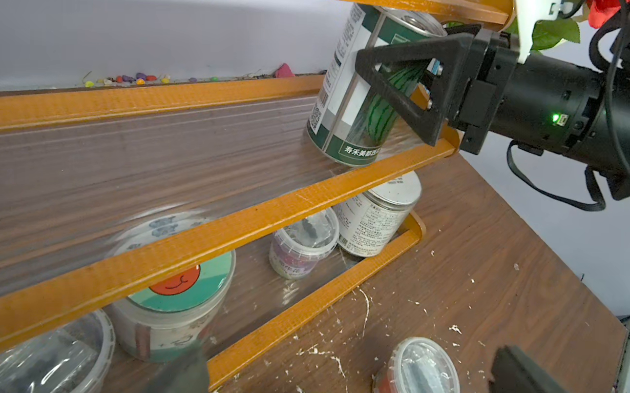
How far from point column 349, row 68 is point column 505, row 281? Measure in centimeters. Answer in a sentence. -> distance from point column 505, row 281 to point column 349, row 68 is roughly 44.6 centimeters
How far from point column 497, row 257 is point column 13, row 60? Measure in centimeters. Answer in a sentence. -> distance from point column 13, row 60 to point column 497, row 257 is roughly 72.3 centimeters
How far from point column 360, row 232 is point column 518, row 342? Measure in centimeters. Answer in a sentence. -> distance from point column 518, row 342 to point column 360, row 232 is roughly 28.1 centimeters
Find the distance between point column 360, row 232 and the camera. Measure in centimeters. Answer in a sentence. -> Point column 360, row 232 lies at roughly 38.2 centimeters from the camera.
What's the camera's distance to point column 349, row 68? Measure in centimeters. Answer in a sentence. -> Point column 349, row 68 appears at a camera distance of 23.3 centimeters.
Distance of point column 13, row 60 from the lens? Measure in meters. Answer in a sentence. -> From where the picture was taken, point column 13, row 60 is about 0.427 meters away.
